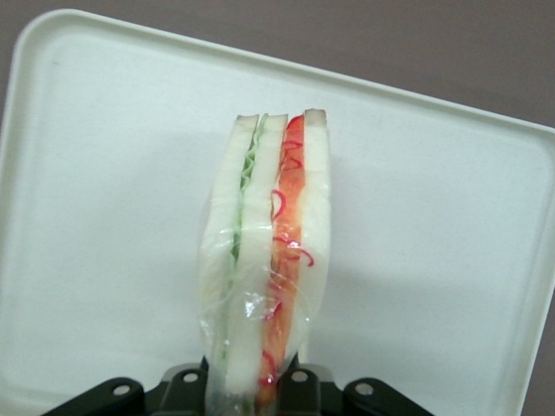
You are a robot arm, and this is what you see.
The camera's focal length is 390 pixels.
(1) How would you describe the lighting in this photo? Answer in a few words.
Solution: Somewhat dim and soft
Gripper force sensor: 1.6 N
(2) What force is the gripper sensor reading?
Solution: 1.6 N
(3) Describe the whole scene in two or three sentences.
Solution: A wrapped sandwich with white bread and green and orange-red fillings is at the centre of the view, over a pale tray. Black gripper parts are at the bottom edge, close to the lower end of the sandwich. The tray sits on a grey-brown surface.
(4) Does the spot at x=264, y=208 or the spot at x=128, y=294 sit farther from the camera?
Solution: spot at x=128, y=294
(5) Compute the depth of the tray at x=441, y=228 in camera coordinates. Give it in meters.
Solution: 0.266
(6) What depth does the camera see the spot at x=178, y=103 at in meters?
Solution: 0.255
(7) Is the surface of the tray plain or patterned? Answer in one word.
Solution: Plain
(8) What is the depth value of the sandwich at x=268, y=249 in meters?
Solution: 0.121
